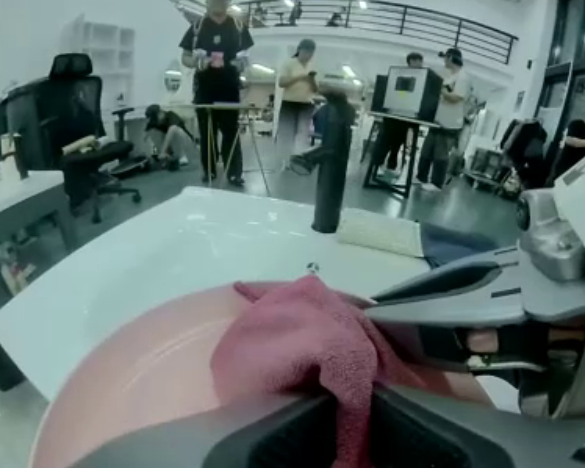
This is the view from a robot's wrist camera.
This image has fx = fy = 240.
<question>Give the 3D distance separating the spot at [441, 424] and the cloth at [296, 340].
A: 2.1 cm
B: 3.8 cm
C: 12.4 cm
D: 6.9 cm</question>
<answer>D</answer>
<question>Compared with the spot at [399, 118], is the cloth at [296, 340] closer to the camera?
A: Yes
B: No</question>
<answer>A</answer>
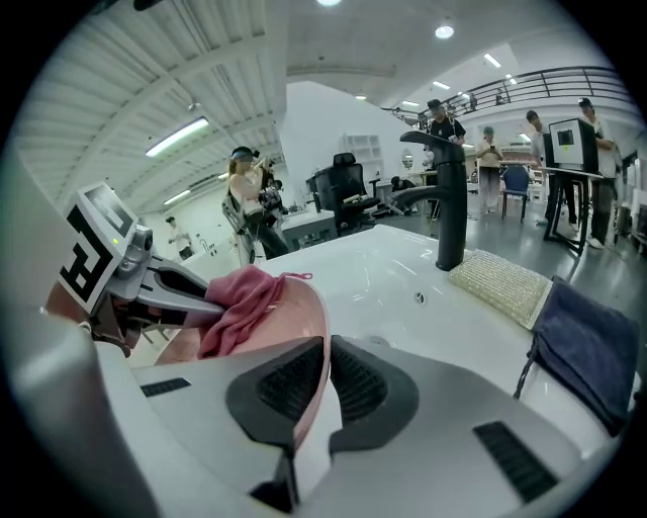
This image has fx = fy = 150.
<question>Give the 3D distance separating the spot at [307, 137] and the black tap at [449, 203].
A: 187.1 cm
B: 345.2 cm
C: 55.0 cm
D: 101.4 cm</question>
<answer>B</answer>
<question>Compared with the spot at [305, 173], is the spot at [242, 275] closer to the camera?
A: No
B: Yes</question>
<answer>B</answer>
